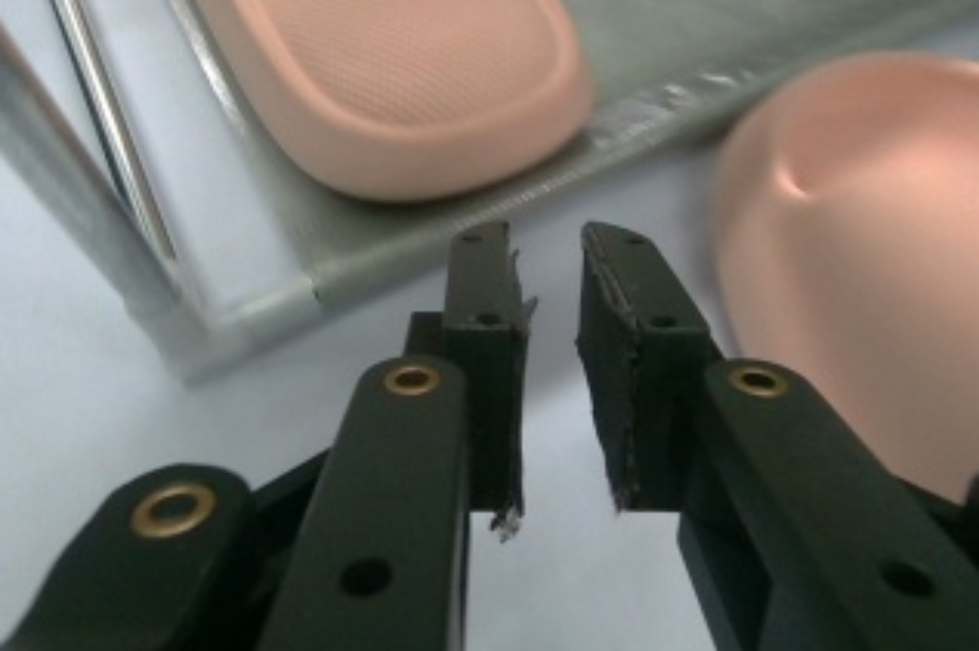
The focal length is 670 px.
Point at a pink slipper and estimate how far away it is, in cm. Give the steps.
Location: (390, 50)
Edge pixels: (226, 60), (582, 60)
Size in pixels = 582 - 226 = 356 px
True size ≈ 9.5 cm
Distance from the camera = focal length · true size / size in pixels = 670 · 9.5 / 356 = 17.9 cm
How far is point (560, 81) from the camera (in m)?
0.167
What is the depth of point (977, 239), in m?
0.114
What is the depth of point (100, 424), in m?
0.149
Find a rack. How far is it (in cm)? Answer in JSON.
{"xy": [20, 152], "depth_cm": 9.2}
